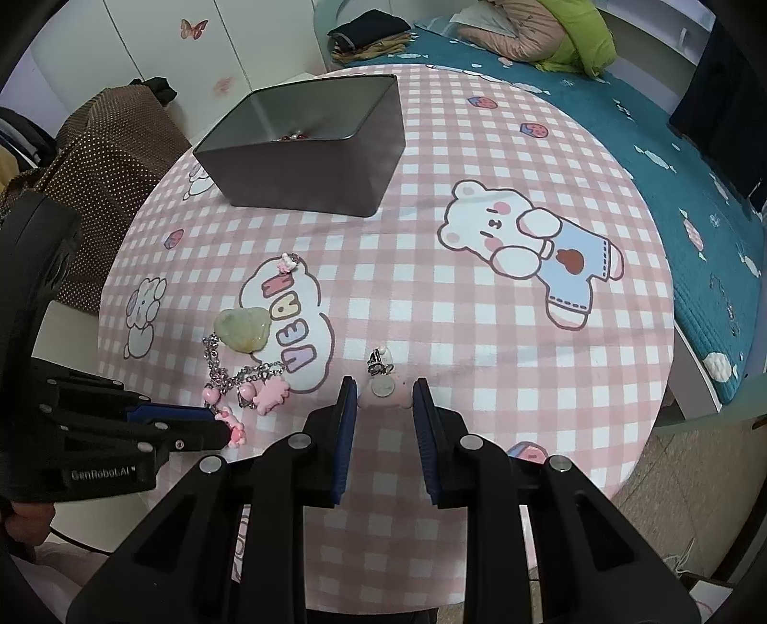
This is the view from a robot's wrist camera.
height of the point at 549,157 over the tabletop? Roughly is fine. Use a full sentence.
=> Measured up from the tabletop, the point at 549,157 is at 0 cm.
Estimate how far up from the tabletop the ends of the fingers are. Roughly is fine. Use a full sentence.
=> To bring its tips level with the tabletop, the hand must descend 2 cm.
